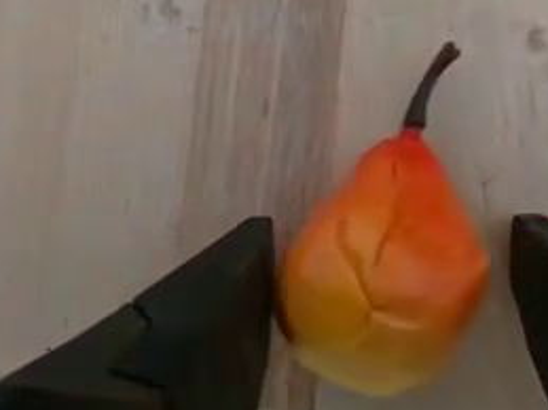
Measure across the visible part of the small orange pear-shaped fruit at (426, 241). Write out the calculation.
Physical size ≈ 2.3 cm
Endpoints: (345, 178), (485, 288)
Apparent size = √((485 - 345)² + (288 - 178)²) = 178 px
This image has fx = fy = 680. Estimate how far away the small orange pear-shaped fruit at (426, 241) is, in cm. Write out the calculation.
Depth = focal length · physical size / apparent size = 680 · 2.3 / 178 = 8.8 cm
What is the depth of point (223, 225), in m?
0.11
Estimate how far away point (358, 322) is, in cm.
8.5
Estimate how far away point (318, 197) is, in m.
0.11
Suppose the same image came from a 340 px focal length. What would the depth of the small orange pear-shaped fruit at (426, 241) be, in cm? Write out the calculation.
Depth = focal length · physical size / apparent size = 340 · 2.3 / 178 = 4.4 cm
